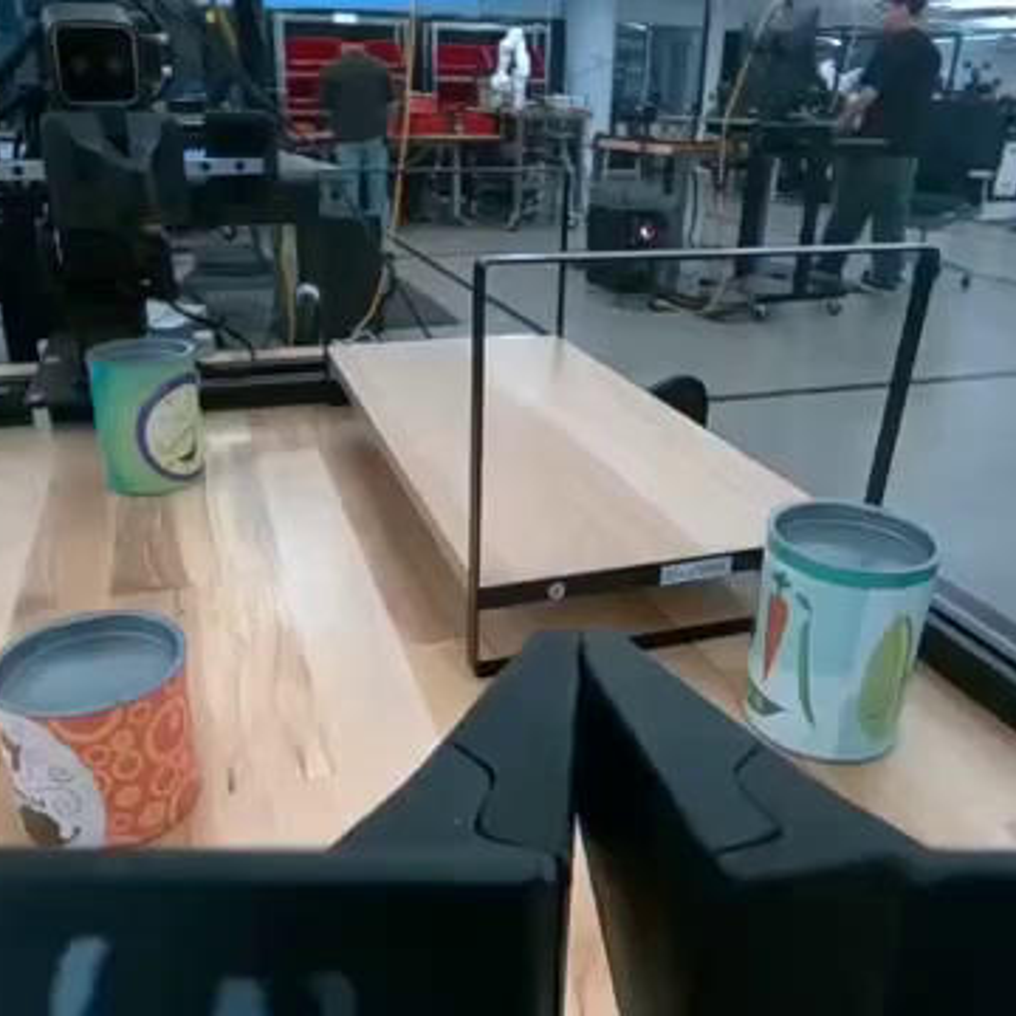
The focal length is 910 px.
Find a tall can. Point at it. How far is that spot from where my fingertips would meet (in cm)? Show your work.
Where the fingertips would meet: at (581, 667), depth ≈ 10.9 cm
Tall can: at (142, 368), depth ≈ 54.5 cm
Forward = object depth - fingertip depth = 54.5 - 10.9 = 43.6 cm
Right of the fingertips ≈ -22.2 cm
Down from the fingertips ≈ -10.6 cm
Straight-line distance = sqrt(forward^2 + right^2 + down^2) = sqrt(43.6^2 + (-22.2)^2 + (-10.6)^2) = 50.1 cm
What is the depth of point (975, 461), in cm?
306.3
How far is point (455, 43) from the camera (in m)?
4.571
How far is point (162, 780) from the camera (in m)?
0.309
